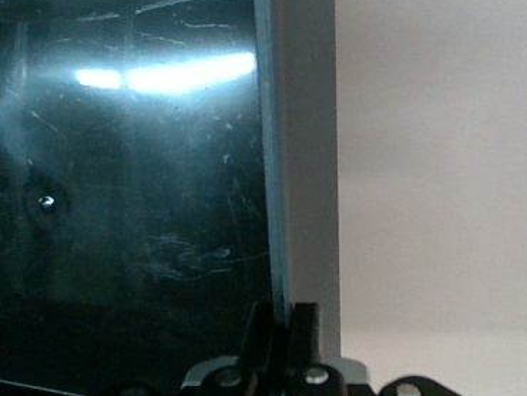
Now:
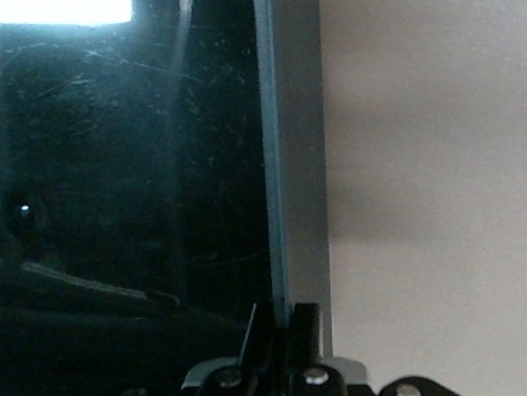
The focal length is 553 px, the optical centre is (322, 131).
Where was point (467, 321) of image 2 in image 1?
out of view
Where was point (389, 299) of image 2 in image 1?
out of view
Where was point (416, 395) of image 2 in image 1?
on the gripper
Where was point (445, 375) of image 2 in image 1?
out of view
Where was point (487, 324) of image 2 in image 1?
out of view
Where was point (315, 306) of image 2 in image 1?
on the gripper
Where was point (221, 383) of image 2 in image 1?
on the gripper
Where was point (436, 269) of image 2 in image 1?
out of view
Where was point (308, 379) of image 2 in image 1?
on the gripper
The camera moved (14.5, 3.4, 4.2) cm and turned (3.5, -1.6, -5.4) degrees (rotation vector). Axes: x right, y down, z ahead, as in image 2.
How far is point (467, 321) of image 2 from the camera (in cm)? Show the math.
In image 1: out of view, so can't triangulate
Depth ≈ 26.9 cm
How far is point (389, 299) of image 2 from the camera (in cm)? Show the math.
In image 1: out of view, so can't triangulate
Depth ≈ 27.2 cm
